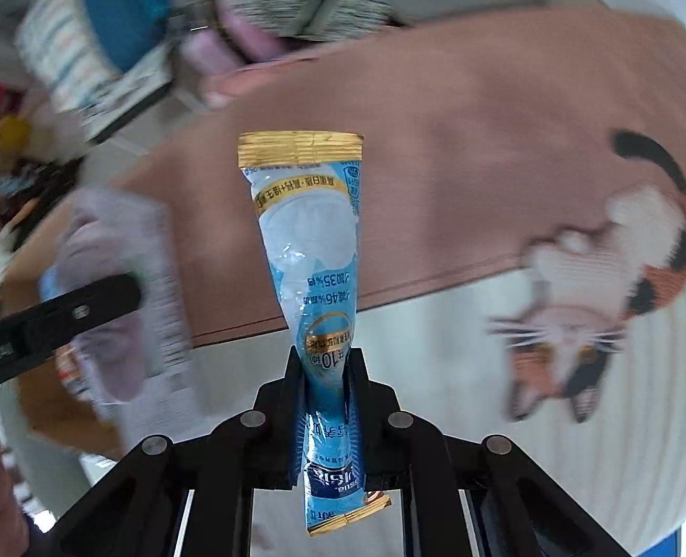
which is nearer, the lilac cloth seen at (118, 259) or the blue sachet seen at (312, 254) The blue sachet.
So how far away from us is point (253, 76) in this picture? 697 mm.
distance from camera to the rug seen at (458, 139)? 225 mm.
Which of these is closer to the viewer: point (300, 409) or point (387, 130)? Point (300, 409).
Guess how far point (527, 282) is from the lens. 213 mm.
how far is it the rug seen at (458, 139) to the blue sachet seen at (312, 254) 191 mm.
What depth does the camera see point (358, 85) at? 245 mm.
